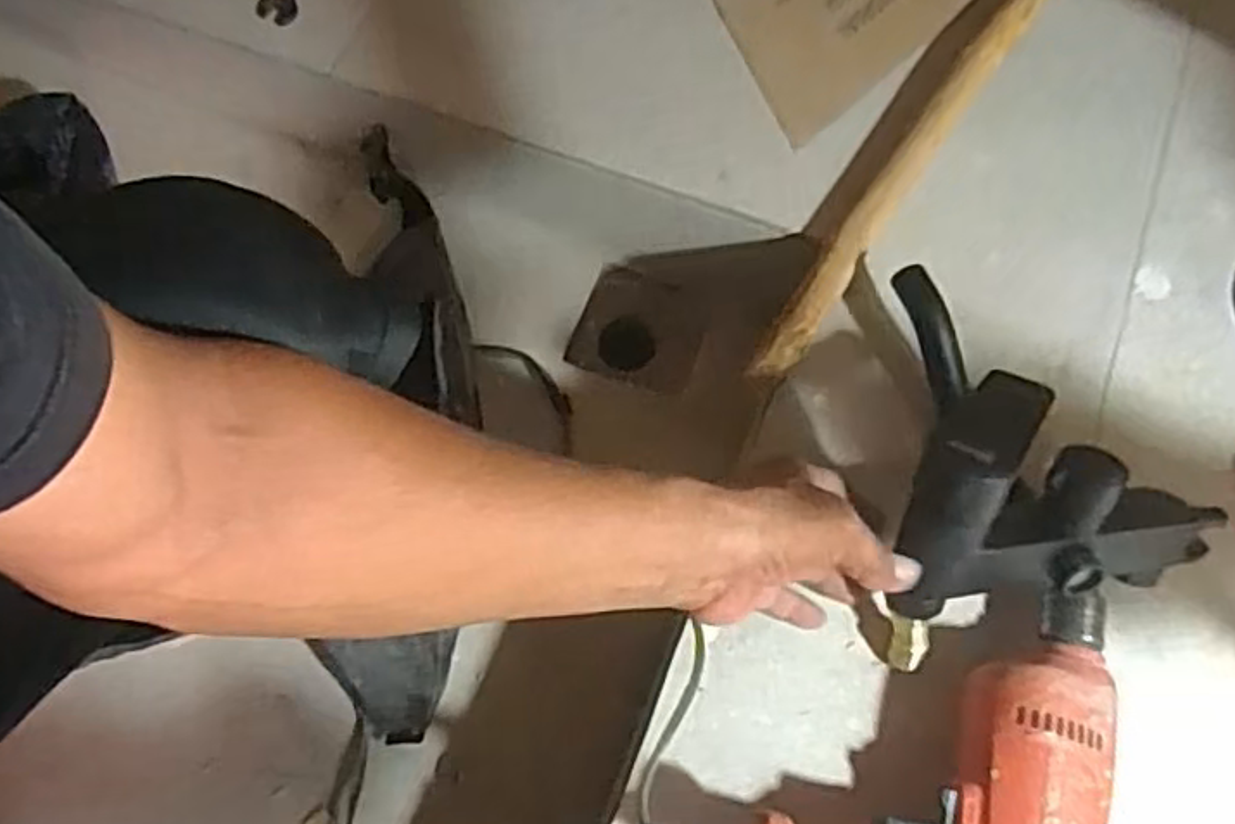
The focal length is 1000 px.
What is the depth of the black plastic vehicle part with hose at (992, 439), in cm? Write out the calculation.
Edge pixels: (918, 264), (918, 619)
Physical span: about 19.4 cm
Span in pixels = 619 - 264 = 355 px
Distance from the camera = focal length * physical span / span in pixels = 1000 * 19.4 / 355 = 54.6 cm
